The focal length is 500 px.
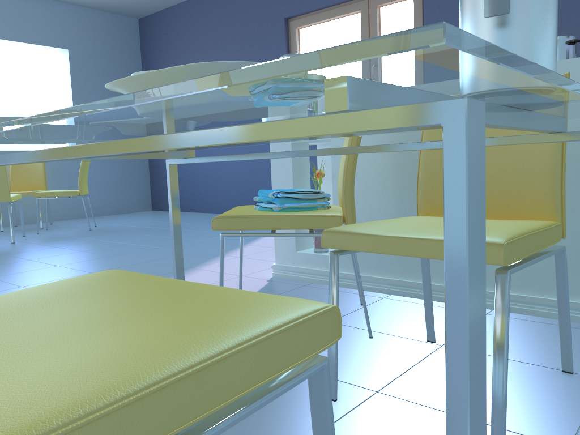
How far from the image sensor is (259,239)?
3646 mm

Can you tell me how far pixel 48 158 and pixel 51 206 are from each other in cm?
565

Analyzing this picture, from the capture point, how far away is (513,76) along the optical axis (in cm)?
38

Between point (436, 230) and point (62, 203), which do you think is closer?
point (436, 230)

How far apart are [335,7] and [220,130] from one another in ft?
15.2

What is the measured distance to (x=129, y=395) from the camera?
0.33m

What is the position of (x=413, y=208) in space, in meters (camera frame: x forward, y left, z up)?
(1.88, -0.46, 0.03)

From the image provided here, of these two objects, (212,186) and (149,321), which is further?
(212,186)

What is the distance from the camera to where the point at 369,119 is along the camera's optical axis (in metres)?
0.34

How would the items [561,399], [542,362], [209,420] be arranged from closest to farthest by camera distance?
[209,420]
[561,399]
[542,362]

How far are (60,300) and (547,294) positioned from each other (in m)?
1.51

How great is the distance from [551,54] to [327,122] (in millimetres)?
406

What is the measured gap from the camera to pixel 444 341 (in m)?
1.44

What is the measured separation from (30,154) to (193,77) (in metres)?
0.35

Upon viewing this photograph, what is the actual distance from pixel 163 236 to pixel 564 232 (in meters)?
3.34

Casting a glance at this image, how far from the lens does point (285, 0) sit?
4.94 meters

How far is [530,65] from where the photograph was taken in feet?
1.26

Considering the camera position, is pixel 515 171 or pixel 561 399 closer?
pixel 561 399

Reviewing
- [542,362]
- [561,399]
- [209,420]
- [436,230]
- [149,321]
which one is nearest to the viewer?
[209,420]

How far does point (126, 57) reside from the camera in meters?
6.41

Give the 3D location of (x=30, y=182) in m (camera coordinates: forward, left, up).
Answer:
(5.31, 2.75, 0.37)

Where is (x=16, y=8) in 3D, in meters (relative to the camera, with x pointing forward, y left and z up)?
(5.40, 2.94, 2.24)

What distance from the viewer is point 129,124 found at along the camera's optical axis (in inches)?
24.9
